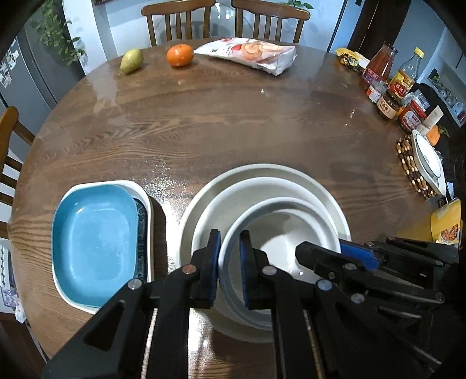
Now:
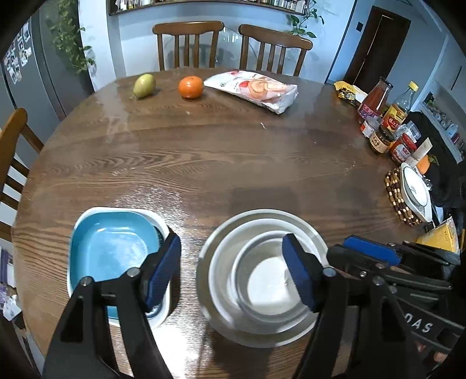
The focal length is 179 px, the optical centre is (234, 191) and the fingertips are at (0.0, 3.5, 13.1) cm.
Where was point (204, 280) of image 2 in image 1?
[187, 256]
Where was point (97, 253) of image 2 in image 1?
[78, 235]
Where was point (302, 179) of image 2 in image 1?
[306, 141]
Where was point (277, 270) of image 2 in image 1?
[284, 247]
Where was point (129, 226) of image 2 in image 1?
[109, 201]
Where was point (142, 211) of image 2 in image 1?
[123, 183]
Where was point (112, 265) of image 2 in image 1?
[94, 246]
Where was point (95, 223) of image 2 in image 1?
[76, 202]
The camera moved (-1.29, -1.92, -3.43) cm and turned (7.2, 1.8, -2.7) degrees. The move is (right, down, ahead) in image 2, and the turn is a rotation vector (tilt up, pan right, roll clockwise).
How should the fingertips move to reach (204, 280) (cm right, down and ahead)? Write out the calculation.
Match in image 1: (187, 256)
Lens distortion: large, but it has little effect on this depth
Corrected for the turn = (187, 256) rotated by (-7.2, -1.8, 2.7) degrees = (174, 281)
Disparity in x = 174 - 204 = -30 px
Pixels from centre = 174 - 234 = -60 px
Depth = (focal length × move right - pixels from centre × move ahead) / disparity = (179 × (-1.29) - (-60) × (-3.43)) / (-30) = (-230.91 - 205.8) / (-30) = -436.71 / (-30) = 14.6 cm
Right of the camera ≈ -2.7 cm
Down from the camera ≈ 8.1 cm
From the fingertips = (right, down, depth) - fingertips = (-2.7, 8.1, 14.6) - (0.0, 3.5, 13.1) = (-2.7, 4.6, 1.5) cm
Between the fingers? no
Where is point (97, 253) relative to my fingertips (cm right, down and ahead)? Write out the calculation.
Match in image 1: (78, 235)
Lens distortion: too large to triangulate
Estimated depth ≈ 16.9 cm
Right of the camera ≈ -17.5 cm
Down from the camera ≈ 8.0 cm
From the fingertips = (right, down, depth) - fingertips = (-17.5, 8.0, 16.9) - (0.0, 3.5, 13.1) = (-17.5, 4.5, 3.8) cm
Between the fingers? no
